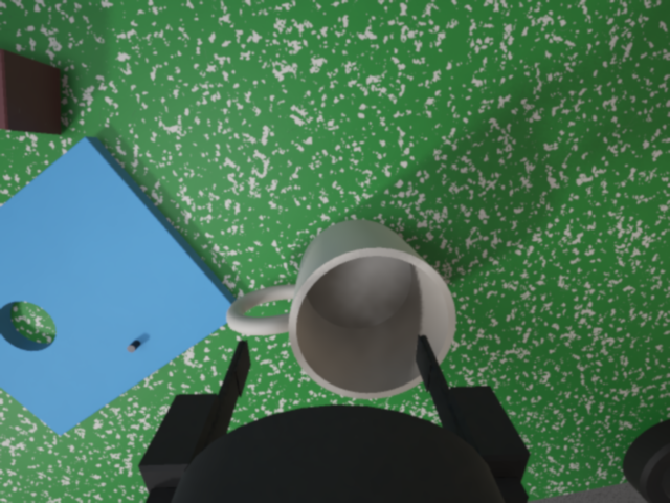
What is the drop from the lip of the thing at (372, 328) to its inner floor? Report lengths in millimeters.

69 millimetres

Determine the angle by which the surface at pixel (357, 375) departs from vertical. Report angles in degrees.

0°

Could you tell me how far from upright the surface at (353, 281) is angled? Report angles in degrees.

90°

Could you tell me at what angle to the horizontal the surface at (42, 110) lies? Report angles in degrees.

90°

